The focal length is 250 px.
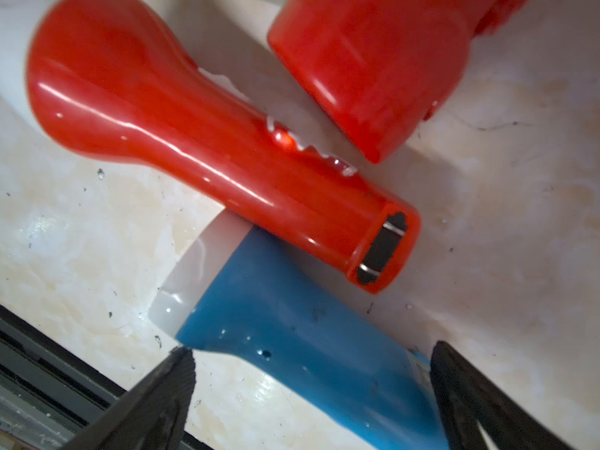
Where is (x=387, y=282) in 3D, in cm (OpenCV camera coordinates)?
(2.6, 1.5, 7.3)

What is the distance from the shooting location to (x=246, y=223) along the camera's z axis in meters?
0.079

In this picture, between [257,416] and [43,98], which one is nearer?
[43,98]

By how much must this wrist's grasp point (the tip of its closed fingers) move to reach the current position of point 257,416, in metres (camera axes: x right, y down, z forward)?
(-0.029, 0.057, 0.056)

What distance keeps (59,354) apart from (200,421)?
9.8cm

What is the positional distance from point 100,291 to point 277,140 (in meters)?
0.142

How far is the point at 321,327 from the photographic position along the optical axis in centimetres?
8.2

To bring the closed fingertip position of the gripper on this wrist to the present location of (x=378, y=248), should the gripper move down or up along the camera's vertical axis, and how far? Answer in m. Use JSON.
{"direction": "up", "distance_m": 0.042}

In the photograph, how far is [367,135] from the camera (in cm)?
6.0

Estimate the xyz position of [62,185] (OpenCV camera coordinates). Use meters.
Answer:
(-0.116, -0.018, 0.129)

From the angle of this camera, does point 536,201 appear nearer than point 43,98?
No

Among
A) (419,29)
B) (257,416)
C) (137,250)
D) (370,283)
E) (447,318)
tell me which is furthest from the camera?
(257,416)

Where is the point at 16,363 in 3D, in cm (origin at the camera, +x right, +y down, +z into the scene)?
(-18.7, 8.6, 18.0)

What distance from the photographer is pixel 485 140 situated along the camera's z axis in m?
0.086

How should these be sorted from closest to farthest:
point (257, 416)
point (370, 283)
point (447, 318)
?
point (370, 283) < point (447, 318) < point (257, 416)

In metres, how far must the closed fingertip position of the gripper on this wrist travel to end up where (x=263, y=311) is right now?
0.034

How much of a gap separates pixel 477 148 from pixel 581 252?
56 millimetres

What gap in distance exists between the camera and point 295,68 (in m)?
0.058

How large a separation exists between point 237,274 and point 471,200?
8.9 centimetres

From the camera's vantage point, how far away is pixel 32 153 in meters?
0.127

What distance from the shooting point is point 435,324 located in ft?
0.368

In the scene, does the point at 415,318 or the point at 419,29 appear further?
the point at 415,318

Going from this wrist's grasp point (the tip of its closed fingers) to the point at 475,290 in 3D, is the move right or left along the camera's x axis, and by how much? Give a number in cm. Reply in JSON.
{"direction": "right", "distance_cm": 6.9}

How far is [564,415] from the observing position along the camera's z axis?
11.3 centimetres

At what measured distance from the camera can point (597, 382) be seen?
0.106 m

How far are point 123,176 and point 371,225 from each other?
0.116 m

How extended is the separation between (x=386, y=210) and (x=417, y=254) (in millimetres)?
48
